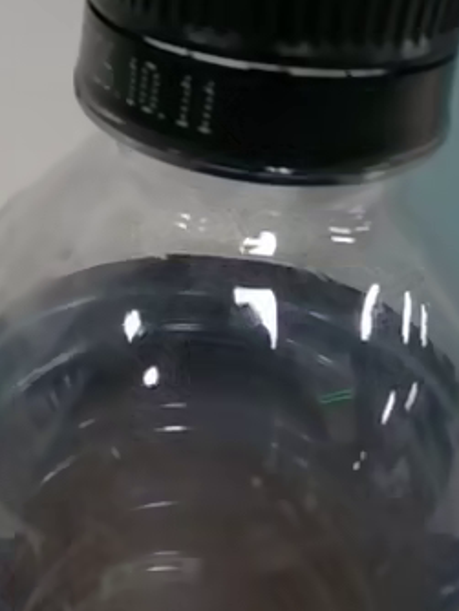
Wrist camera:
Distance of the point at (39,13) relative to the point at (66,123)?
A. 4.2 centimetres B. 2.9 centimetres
A
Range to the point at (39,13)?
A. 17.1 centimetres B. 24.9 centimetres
B
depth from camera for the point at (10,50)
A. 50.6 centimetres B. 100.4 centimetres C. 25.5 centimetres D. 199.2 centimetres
C
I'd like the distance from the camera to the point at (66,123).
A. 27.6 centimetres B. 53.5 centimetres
A
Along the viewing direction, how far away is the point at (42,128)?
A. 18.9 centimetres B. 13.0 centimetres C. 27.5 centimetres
C
